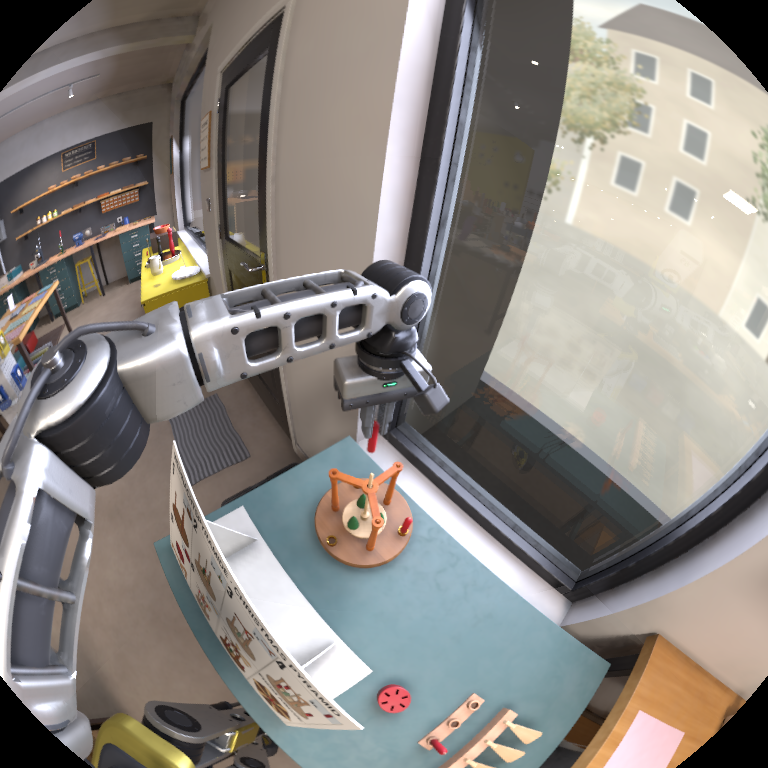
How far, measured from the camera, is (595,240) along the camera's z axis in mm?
1369

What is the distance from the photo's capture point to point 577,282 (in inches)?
62.81

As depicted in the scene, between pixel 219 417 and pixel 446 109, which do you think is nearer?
pixel 446 109

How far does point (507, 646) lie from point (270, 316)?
655 millimetres

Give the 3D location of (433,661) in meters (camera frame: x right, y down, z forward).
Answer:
(0.088, 0.493, 0.343)

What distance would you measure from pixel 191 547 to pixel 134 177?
218.47 inches

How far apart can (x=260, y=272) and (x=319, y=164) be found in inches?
23.51

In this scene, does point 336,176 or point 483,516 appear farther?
point 483,516

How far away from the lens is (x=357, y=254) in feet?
1.807

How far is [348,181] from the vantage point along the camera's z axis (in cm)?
47.8

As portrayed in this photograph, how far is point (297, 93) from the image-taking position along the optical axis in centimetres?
44.6

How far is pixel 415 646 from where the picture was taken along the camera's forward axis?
36.6 centimetres

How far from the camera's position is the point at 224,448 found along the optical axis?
149.1 cm

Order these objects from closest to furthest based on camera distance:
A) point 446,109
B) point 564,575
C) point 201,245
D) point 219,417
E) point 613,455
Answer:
point 446,109 → point 564,575 → point 219,417 → point 613,455 → point 201,245

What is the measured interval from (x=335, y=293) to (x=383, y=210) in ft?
1.167

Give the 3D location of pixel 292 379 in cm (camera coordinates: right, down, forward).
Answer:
(-37.2, -1.8, 114.1)

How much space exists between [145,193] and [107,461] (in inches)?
219.26

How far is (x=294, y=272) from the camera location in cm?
78.4

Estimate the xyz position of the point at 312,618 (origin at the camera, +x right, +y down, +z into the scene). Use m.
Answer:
(-0.127, 0.416, 0.387)

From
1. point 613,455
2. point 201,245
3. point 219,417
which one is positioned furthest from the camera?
point 201,245

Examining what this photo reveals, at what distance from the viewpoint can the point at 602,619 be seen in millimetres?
368

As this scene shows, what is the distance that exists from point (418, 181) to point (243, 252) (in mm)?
950
